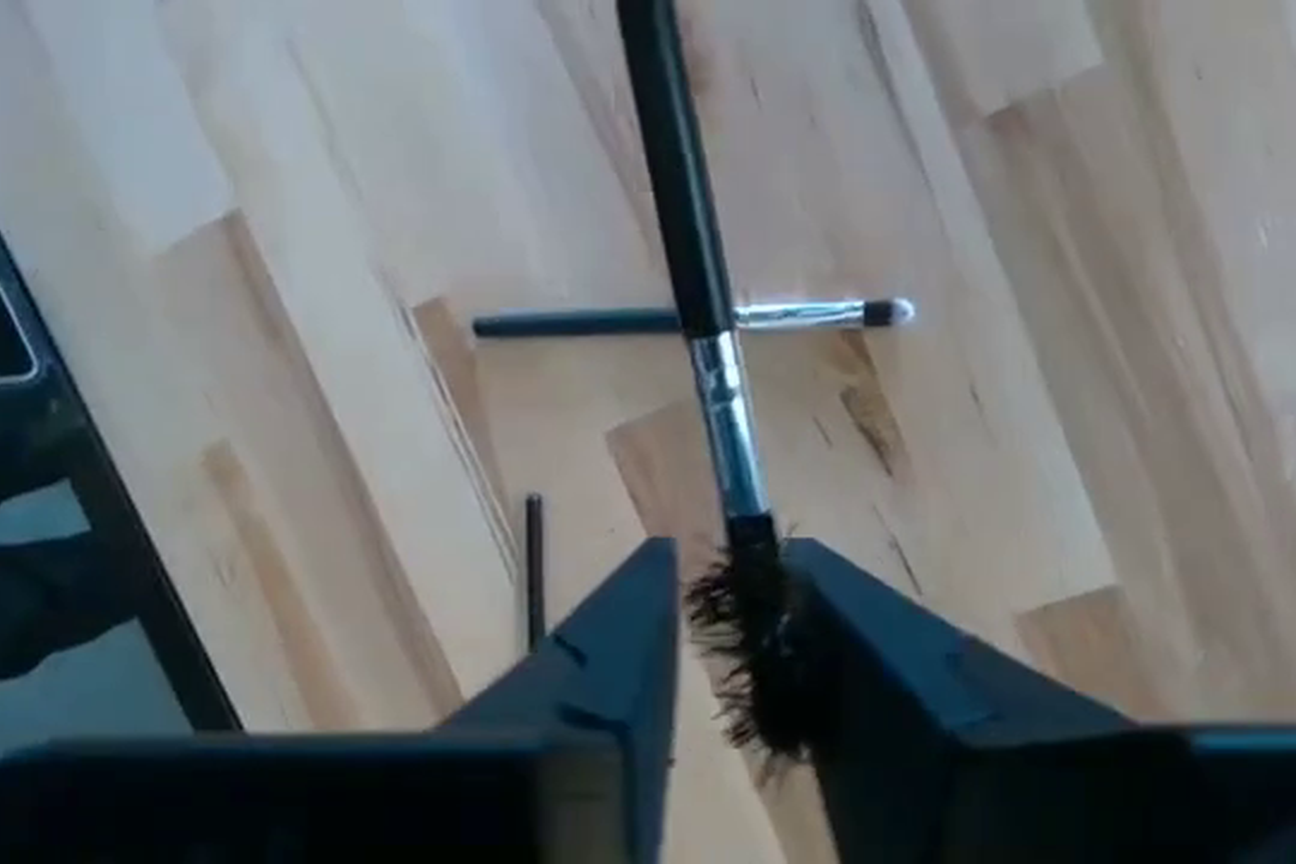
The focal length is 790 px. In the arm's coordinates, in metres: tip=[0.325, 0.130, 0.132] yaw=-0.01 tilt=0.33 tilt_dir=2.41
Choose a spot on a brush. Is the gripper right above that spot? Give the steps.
Brush: at (752, 622)
Going straight down, the gripper lands at: (743, 565)
Gap right in the picture ≈ 0.004 m
Gap up in the picture ≈ -0.001 m
Picture right, in the arm's axes = (cos(yaw), sin(yaw)) = (cos(-0.01), sin(-0.01)) = (1.000, -0.010)
Picture up, in the arm's axes = (-sin(yaw), cos(yaw)) = (0.010, 1.000)
Move = gap right * picture right + gap up * picture up = 0.004 * (1.000, -0.010) + (-0.001) * (0.010, 1.000) = (0.004, -0.001) m
Goal = tip + move = (0.325, 0.130) + (0.004, -0.001) = (0.329, 0.129) m
Length of the move = sqrt(0.004^2 + (-0.001)^2) = 0.004 m
Lined up (within 0.02 m)? 0.004 < 0.02, so yes
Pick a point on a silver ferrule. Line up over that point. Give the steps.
Silver ferrule: at (714, 351)
Going straight down, the gripper lands at: (743, 565)
Gap right in the picture ≈ 0.000 m
Gap up in the picture ≈ 0.030 m
Picture right, in the arm's axes = (cos(yaw), sin(yaw)) = (cos(-0.01), sin(-0.01)) = (1.000, -0.010)
Picture up, in the arm's axes = (-sin(yaw), cos(yaw)) = (0.010, 1.000)
Move = gap right * picture right + gap up * picture up = 0.000 * (1.000, -0.010) + 0.030 * (0.010, 1.000) = (0.000, 0.030) m
Goal = tip + move = (0.325, 0.130) + (0.000, 0.030) = (0.325, 0.160) m
Length of the move = sqrt(0.000^2 + 0.030^2) = 0.030 m
Lined up to begin with (within 0.02 m)? 0.030 >= 0.02, so no
